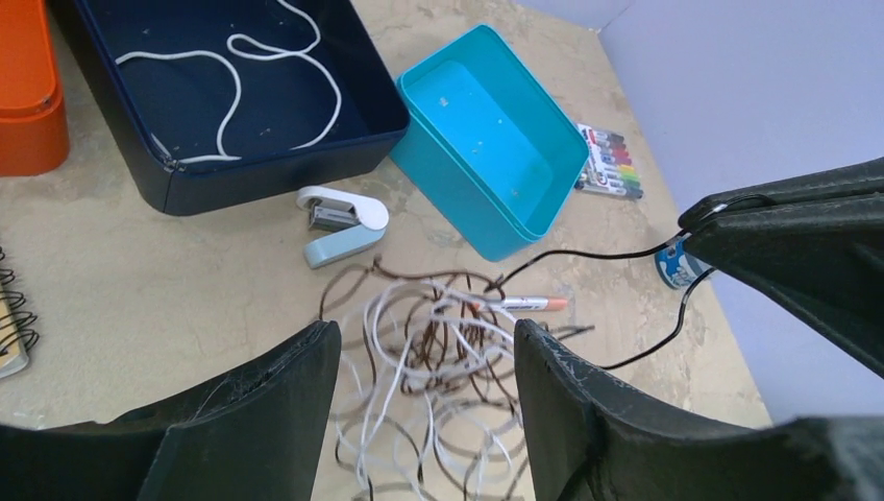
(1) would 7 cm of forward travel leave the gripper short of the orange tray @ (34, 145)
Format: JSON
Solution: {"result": true}
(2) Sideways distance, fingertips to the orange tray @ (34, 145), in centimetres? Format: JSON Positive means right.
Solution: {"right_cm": -20.3}
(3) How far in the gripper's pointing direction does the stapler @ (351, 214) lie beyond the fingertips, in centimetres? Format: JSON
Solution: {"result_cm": 16.4}
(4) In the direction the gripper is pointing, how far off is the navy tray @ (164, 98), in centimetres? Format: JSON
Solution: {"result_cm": 19.9}
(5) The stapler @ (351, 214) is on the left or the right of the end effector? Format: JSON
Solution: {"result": "left"}
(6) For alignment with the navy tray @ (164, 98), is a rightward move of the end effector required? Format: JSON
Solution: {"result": false}
